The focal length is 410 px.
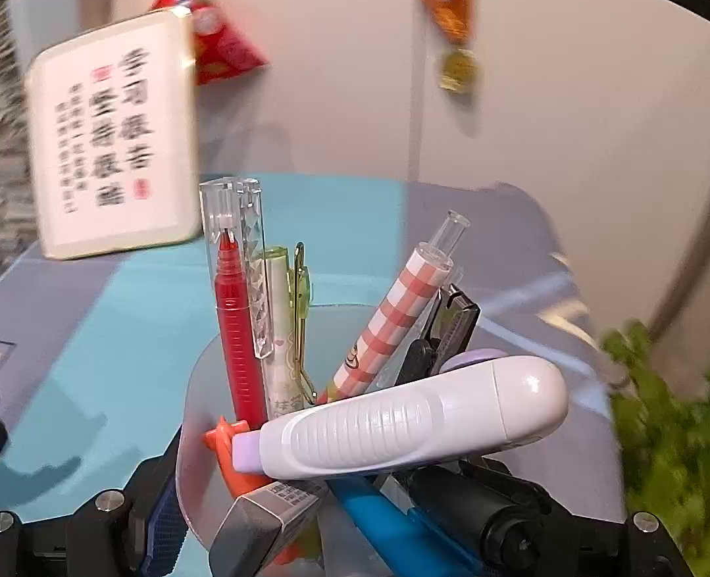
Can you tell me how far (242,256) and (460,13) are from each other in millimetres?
527

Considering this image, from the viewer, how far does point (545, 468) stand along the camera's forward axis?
198 millimetres

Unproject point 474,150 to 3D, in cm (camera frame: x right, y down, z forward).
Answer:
(18.3, -21.0, 57.3)

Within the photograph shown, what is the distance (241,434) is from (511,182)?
60.3 centimetres

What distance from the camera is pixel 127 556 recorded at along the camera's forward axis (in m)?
0.057

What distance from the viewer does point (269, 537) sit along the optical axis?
0.238 ft

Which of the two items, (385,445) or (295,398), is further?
(295,398)

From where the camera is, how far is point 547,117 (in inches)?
19.98

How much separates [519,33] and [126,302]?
1.865 ft

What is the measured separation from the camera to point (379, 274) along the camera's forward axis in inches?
12.70

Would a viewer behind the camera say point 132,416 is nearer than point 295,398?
No

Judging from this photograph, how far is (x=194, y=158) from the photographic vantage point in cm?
33.9

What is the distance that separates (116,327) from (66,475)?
0.126m

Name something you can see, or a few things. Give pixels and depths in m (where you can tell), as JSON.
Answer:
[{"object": "red pen", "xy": [237, 339], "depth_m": 0.097}, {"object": "translucent plastic pen cup", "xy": [208, 458]}, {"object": "white correction tape", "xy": [412, 418], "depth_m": 0.069}, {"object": "grey eraser", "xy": [254, 537], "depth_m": 0.071}, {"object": "blue pen", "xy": [418, 550]}, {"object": "pink checked pen", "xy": [392, 320], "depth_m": 0.095}]

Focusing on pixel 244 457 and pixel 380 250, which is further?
pixel 380 250

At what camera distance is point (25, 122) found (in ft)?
2.305

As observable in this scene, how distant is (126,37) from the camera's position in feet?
0.960

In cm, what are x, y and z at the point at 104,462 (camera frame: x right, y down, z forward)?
(-14.8, 10.3, 19.2)
